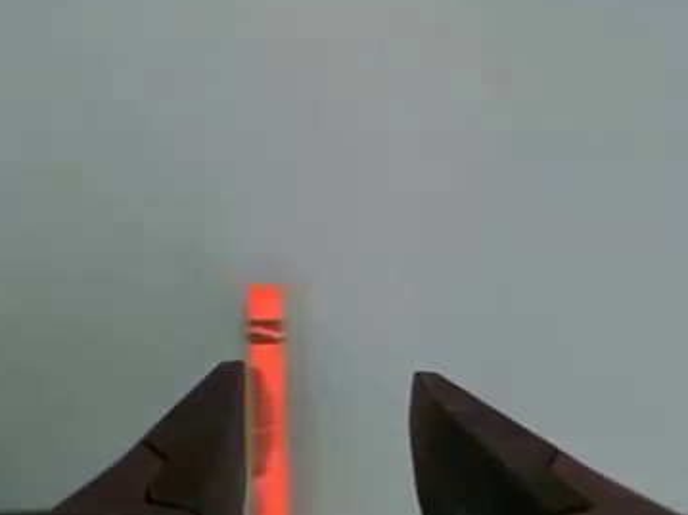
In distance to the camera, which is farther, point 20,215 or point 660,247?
point 660,247

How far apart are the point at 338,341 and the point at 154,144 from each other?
70 millimetres

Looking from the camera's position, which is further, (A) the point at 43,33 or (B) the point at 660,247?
(B) the point at 660,247

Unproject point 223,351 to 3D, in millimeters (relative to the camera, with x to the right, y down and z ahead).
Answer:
(-31, 24, 158)

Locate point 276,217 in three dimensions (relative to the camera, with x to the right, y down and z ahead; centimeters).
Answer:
(-1.8, -1.0, 16.2)

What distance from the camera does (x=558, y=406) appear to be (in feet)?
0.56

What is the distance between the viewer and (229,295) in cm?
15.9

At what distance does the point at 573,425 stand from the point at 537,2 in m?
0.11

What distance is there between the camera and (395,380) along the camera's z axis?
0.541 ft

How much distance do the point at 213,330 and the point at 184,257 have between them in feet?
0.07

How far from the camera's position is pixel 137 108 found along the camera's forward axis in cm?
15.8

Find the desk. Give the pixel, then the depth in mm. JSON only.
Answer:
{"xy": [573, 138], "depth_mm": 175}

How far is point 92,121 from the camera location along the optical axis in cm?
15.6

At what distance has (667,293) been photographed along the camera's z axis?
0.18 m

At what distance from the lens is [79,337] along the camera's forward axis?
0.502 ft

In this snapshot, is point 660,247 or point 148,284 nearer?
point 148,284

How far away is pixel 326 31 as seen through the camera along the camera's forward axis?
0.17 metres

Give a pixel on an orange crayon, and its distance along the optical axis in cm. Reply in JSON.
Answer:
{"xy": [265, 448], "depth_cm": 15.2}

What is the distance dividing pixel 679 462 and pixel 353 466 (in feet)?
0.29
